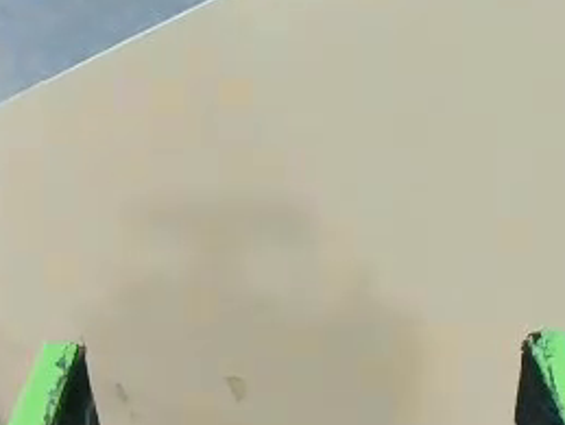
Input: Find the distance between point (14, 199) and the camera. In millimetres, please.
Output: From where the picture was taken, point (14, 199) is about 411 millimetres away.
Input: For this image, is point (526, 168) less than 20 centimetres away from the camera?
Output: no
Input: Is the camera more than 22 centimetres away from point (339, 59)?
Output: yes
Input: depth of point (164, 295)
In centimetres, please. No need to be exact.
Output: From the lens, point (164, 295) is about 39 centimetres away.
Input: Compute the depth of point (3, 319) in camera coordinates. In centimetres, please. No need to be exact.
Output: The z-distance from the camera to point (3, 319) is 41 centimetres.
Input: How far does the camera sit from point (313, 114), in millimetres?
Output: Looking through the camera, point (313, 114) is about 391 millimetres away.
